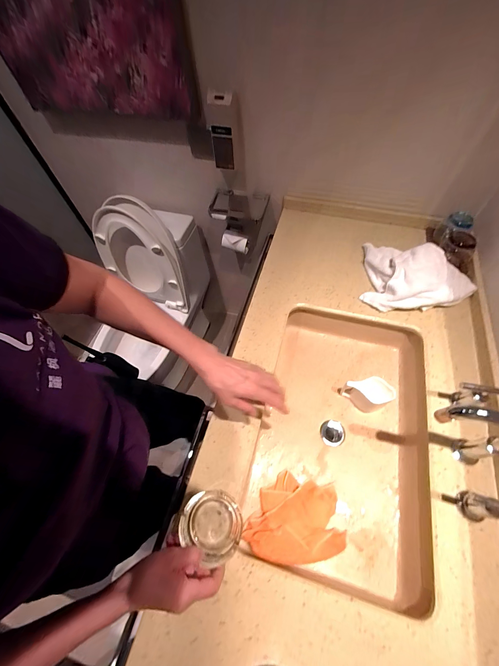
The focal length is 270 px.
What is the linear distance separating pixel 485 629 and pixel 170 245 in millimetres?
1210

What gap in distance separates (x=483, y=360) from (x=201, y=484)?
0.701 m

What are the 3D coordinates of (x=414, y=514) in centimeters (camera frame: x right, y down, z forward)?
(35.6, 39.0, 57.8)

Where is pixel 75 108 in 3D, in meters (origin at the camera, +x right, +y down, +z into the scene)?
(-0.560, -0.723, 0.862)

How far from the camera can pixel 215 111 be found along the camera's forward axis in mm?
767

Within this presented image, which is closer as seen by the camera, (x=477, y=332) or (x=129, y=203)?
(x=477, y=332)

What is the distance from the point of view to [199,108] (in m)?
0.779

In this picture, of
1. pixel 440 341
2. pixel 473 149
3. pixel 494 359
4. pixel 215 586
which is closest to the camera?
pixel 215 586

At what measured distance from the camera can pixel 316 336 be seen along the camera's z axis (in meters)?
0.830

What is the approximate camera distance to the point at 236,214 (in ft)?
3.574

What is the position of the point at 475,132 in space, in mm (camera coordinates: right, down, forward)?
(671, -594, 797)

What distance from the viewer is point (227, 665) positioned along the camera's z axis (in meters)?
0.416

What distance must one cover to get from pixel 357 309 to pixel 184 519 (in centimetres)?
62.6

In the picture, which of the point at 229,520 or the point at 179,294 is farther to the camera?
the point at 179,294

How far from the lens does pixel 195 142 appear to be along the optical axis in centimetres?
86.6

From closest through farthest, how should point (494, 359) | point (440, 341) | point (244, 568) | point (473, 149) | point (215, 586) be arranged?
point (215, 586) → point (244, 568) → point (494, 359) → point (440, 341) → point (473, 149)

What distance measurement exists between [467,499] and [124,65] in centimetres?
130.3

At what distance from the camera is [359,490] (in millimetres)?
622

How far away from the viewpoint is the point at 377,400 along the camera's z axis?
63.7 centimetres

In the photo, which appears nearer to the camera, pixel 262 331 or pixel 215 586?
pixel 215 586

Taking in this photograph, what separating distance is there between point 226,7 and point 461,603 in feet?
4.318

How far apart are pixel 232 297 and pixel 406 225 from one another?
91.0 centimetres

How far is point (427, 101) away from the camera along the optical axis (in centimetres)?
75.7
